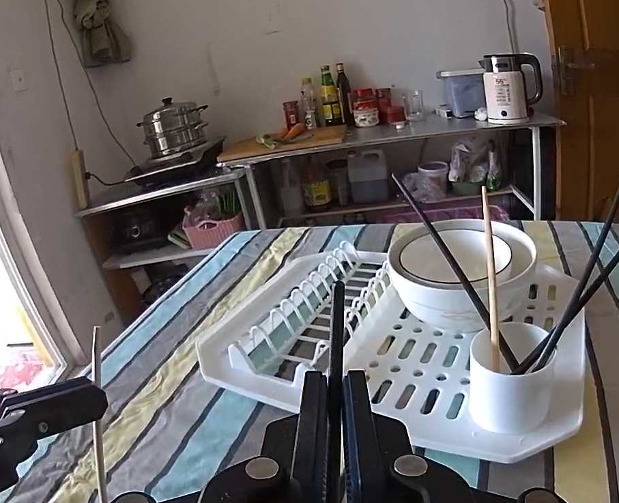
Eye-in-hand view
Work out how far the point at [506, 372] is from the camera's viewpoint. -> The camera is 0.293 metres from the point at [506, 372].
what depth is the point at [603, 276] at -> Roughly 0.247 metres.
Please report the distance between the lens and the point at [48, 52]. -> The depth is 1.315 metres.
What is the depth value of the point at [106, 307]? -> It's 1.643 metres away.
